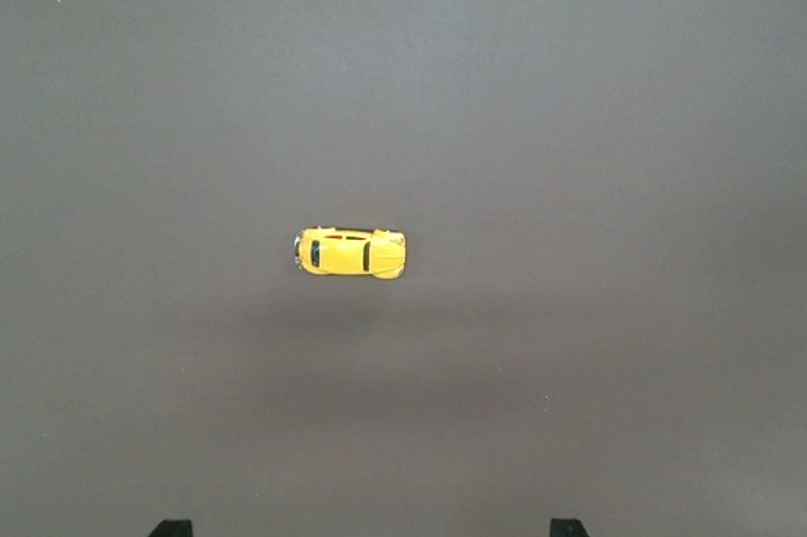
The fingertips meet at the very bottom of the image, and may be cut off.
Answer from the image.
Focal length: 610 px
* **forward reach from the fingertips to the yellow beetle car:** 42 centimeters
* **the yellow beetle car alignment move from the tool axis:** 7 centimeters left, 7 centimeters up
